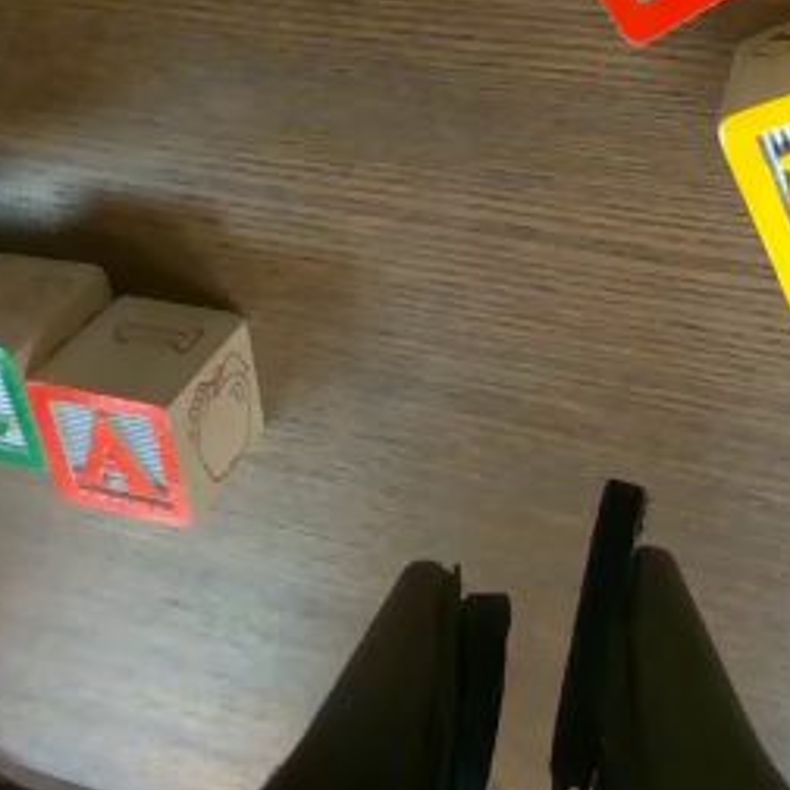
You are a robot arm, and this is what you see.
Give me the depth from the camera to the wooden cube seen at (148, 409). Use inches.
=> 7.1 in
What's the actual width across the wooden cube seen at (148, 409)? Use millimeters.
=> 45 mm
